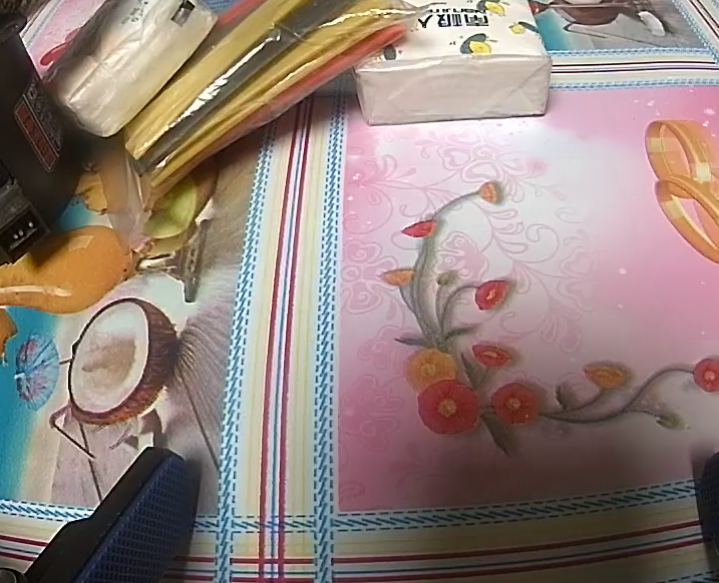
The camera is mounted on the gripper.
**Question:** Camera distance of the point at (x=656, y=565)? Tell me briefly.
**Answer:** Roughly 3.8 inches.

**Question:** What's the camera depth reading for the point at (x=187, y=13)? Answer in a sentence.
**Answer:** It's about 6.1 inches away.

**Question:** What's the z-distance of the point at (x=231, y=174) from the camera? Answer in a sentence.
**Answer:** It's about 6.6 inches away.

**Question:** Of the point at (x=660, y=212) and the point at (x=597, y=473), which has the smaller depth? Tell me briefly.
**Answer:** The point at (x=597, y=473), I think.

